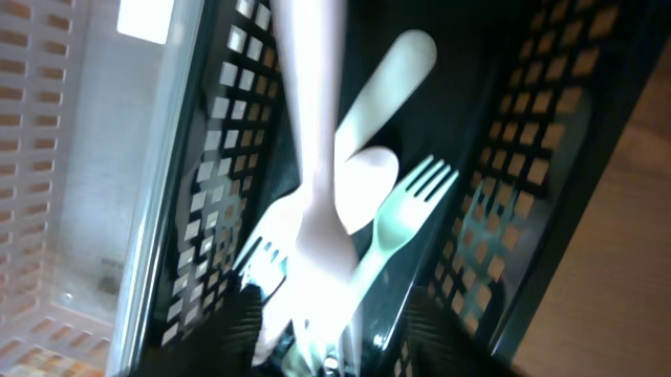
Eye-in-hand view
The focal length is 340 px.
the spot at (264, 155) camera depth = 18 centimetres.
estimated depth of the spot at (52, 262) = 21 centimetres.
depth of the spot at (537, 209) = 11 centimetres.
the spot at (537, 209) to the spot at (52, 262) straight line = 27 centimetres.
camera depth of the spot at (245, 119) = 14 centimetres.
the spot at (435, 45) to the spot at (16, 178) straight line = 23 centimetres.
